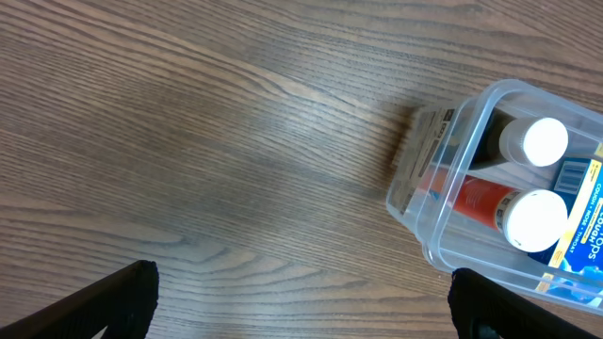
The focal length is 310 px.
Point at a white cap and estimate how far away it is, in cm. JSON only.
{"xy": [532, 142], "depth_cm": 17.9}
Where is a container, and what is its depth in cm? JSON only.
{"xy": [464, 244], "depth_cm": 31.6}
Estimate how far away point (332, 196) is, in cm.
28.6
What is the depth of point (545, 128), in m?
0.179
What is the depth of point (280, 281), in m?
0.292
